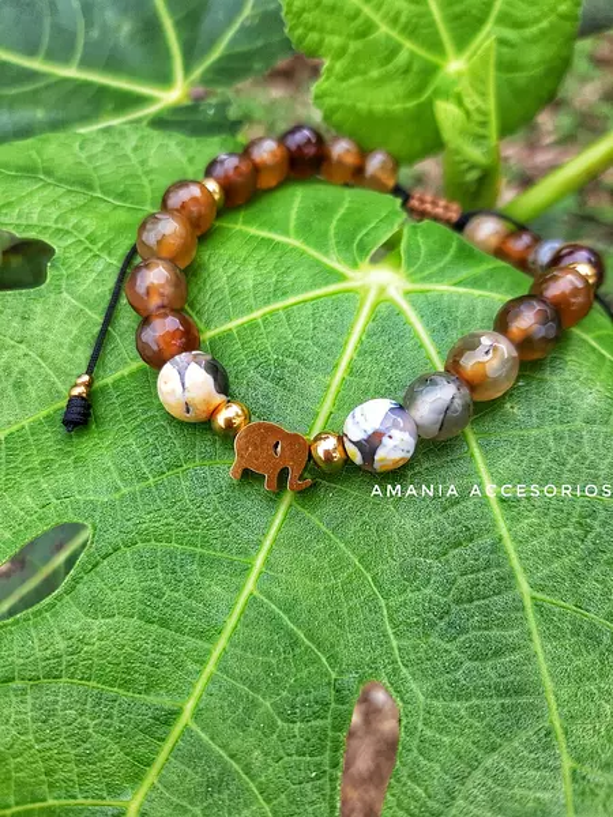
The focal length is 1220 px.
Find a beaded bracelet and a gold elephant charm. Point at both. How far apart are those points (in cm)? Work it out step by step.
Beaded bracelet: at (369, 420), depth ~ 13.9 cm
Gold elephant charm: at (271, 455), depth ~ 13.5 cm
Difference in the image plane ~ 1.2 cm
Depth difference = 13.9 - 13.5 = 0.4 cm
Distance = sqrt(difference in the image plane**2 + depth difference**2) = sqrt(1.2**2 + 0.4**2) = 1.3 cm
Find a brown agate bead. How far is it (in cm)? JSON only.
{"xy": [484, 364], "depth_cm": 14.1}
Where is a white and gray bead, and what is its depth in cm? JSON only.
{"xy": [380, 436], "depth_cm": 13.6}
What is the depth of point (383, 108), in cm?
16.5
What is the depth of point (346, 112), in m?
0.163
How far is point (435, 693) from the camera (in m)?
0.132
